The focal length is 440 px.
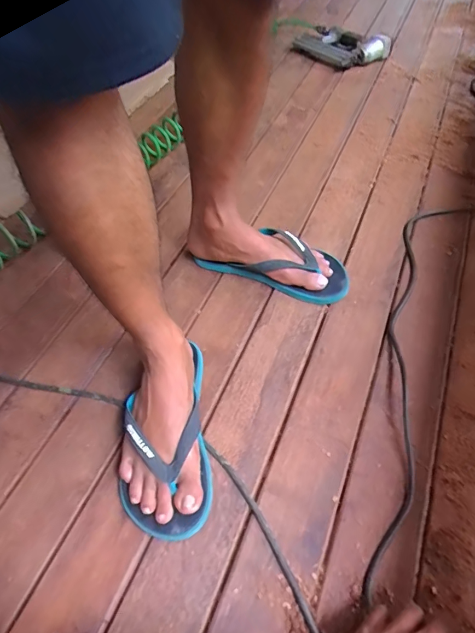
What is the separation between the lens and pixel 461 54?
1206 mm

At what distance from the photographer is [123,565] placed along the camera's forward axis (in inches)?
18.69

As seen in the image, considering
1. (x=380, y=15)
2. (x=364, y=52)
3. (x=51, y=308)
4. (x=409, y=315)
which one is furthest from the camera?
(x=380, y=15)

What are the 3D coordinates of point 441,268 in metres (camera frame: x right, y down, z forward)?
(0.335, -0.080, 0.720)

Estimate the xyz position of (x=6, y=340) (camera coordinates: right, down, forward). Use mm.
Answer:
(-369, 38, 702)

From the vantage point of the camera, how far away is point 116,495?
0.515 metres

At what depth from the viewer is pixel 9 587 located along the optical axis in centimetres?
46.3

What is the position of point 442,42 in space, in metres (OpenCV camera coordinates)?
(0.590, -0.788, 1.261)

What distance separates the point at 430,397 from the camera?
57.3cm

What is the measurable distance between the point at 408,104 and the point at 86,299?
891mm

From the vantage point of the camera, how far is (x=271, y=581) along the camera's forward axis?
18.01 inches

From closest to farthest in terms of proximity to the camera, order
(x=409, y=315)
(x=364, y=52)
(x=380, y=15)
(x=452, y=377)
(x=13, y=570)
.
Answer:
(x=13, y=570) < (x=452, y=377) < (x=409, y=315) < (x=364, y=52) < (x=380, y=15)

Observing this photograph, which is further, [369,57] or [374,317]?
[369,57]

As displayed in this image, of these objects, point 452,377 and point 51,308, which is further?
point 51,308

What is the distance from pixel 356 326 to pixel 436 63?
3.060 feet

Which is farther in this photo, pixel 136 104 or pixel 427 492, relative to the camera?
pixel 136 104

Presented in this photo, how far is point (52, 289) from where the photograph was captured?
0.756m

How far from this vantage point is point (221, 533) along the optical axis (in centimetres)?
48.8

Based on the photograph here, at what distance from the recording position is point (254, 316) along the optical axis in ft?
2.229

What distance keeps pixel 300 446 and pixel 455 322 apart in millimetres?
306

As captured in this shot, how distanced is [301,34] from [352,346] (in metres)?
1.112

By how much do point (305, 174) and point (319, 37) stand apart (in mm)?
662

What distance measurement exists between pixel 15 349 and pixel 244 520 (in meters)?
0.454
